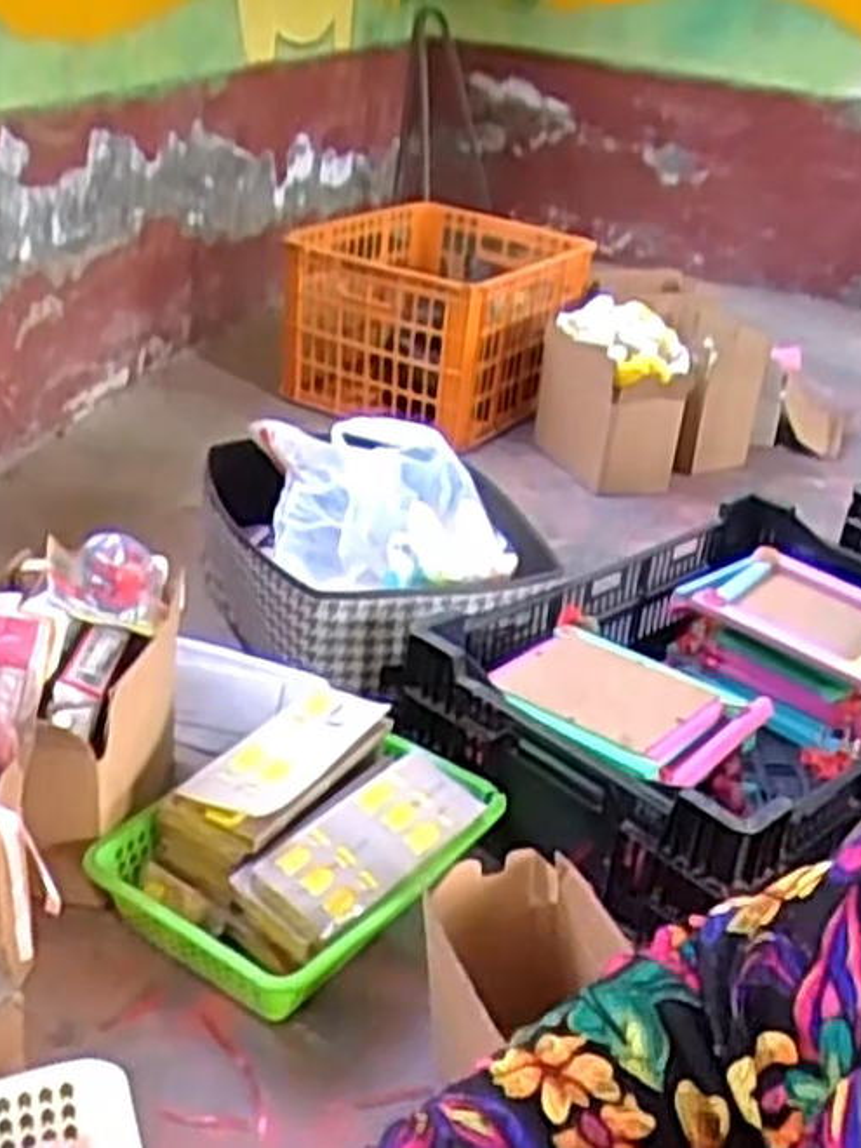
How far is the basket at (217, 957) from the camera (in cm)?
110.7
